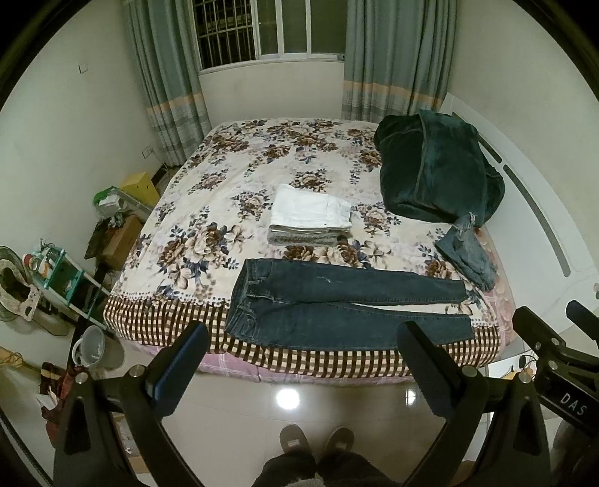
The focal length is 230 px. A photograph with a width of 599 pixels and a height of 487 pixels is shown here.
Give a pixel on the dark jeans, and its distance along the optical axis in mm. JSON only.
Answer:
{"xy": [337, 304], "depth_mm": 754}

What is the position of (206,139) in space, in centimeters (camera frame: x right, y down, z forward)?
(-74.1, -89.8, 151.8)

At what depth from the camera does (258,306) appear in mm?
738

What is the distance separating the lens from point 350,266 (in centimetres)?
84.9

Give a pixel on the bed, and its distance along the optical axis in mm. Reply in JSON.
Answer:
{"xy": [337, 365], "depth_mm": 652}

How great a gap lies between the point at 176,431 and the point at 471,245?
173.8cm

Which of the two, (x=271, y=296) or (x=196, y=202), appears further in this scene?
(x=196, y=202)

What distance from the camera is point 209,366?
27.08 inches

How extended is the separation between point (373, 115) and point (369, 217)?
1252 mm

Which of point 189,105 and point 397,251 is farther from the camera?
point 189,105

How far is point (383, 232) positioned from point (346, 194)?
27.7cm

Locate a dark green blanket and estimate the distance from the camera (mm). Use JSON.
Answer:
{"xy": [434, 168], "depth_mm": 868}

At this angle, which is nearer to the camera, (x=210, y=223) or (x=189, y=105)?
(x=210, y=223)

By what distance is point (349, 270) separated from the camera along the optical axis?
0.837 m

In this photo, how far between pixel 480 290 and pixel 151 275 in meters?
1.420

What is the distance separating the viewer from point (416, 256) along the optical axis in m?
0.874

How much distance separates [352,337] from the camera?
2.248 ft

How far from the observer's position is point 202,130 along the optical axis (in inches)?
73.09

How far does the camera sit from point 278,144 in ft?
4.462

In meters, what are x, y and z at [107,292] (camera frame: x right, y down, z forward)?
(-1.256, 0.244, 1.074)
